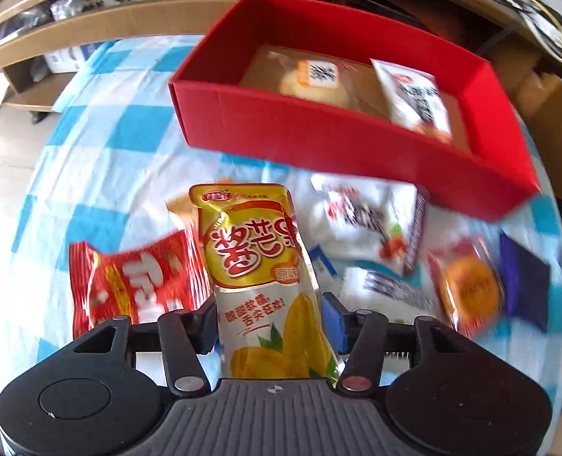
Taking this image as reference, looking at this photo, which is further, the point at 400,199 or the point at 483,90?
the point at 483,90

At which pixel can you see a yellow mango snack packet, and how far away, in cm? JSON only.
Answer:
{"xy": [257, 252], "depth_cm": 14.6}

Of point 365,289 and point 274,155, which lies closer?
point 365,289

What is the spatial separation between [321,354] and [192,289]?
0.08m

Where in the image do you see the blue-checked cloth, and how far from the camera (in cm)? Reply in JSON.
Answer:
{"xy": [97, 161], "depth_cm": 20.0}

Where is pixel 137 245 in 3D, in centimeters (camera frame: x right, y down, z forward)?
(-9.9, 1.1, 17.8)

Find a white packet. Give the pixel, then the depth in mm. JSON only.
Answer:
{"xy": [416, 92], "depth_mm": 230}

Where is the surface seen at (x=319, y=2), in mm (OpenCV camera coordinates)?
(41, -233, 221)

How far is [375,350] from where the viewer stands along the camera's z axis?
74mm

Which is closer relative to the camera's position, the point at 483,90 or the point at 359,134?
the point at 359,134

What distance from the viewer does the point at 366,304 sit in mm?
157

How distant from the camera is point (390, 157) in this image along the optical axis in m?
0.17

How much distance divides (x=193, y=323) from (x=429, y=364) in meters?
0.08

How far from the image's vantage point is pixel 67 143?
0.21m

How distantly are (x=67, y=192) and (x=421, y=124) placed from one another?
11.89 inches

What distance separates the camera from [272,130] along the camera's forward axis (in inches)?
7.06

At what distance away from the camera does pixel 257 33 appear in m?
0.26

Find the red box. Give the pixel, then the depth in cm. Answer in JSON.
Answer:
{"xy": [313, 130], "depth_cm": 17.0}

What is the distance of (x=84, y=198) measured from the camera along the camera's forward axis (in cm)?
18.7

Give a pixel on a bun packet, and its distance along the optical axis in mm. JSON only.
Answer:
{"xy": [313, 78], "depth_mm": 194}

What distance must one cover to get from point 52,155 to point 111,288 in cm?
16.6

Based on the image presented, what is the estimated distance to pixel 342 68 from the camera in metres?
0.20
